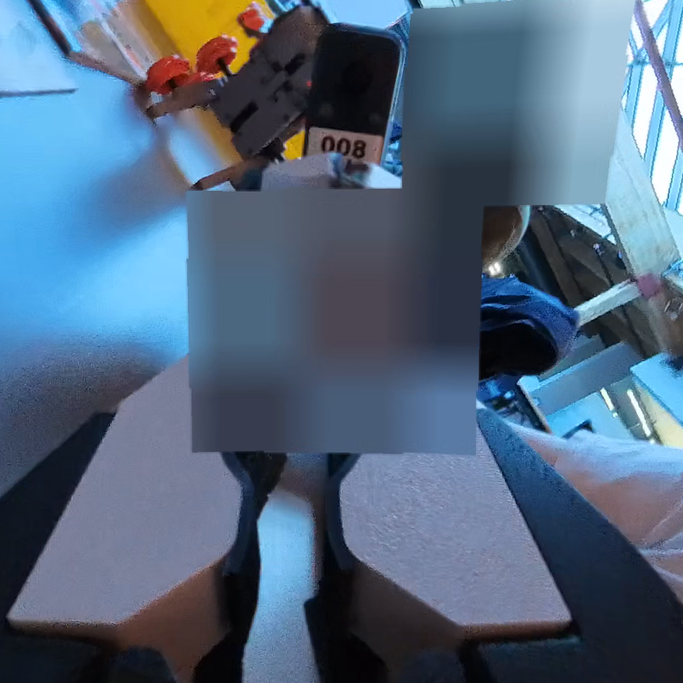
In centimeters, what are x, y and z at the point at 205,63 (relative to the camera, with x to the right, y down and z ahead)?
(-11.2, -22.5, 46.2)

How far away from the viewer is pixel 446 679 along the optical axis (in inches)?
2.30

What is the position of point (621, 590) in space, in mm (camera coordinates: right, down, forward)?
(33, 29, 69)

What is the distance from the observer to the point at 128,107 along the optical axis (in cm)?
39.1

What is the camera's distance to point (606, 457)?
455 mm

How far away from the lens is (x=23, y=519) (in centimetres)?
7.3

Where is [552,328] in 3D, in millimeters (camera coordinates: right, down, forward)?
(496, -28, 1397)

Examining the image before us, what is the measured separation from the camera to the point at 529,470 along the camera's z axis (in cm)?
8.6

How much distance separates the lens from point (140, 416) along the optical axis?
0.301ft

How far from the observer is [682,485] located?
0.42 meters

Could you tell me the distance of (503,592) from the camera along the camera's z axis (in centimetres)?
6.8

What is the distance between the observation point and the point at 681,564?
383mm
